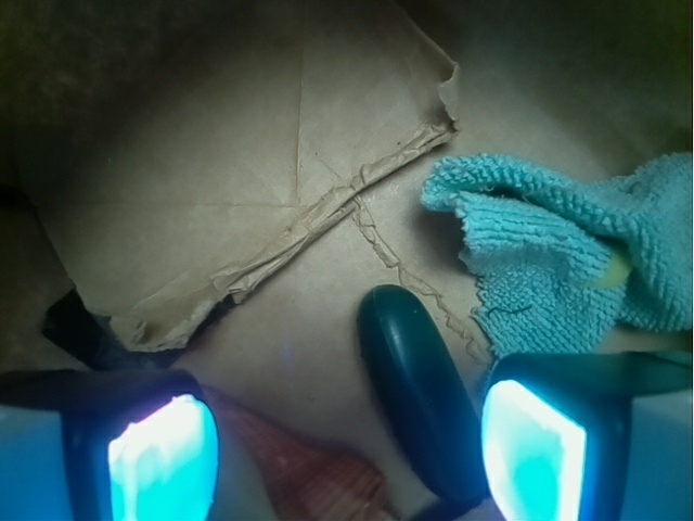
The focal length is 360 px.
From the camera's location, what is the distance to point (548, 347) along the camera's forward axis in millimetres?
108

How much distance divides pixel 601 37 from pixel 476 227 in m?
0.07

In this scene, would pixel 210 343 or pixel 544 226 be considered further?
pixel 210 343

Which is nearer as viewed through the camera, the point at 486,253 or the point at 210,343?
the point at 486,253

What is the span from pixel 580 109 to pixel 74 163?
0.18 meters

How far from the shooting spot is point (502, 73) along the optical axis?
11.6 cm

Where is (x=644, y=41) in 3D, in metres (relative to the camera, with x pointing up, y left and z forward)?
(0.065, -0.092, 0.090)

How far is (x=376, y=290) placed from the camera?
0.11 m

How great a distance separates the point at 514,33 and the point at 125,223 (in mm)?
150

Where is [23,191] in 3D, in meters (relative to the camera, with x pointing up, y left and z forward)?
(0.029, 0.121, 0.132)

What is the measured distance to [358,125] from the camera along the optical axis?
4.80 inches

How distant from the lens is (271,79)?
12.6 cm

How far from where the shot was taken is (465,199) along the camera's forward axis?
9.0 centimetres

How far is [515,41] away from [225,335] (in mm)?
140

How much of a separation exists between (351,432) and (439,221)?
3.08 inches

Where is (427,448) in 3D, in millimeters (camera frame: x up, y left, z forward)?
(-55, -30, 106)

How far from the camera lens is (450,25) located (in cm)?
11.6

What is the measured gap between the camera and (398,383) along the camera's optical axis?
0.11 metres

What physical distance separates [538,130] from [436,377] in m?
0.09

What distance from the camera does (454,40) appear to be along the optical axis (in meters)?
0.12
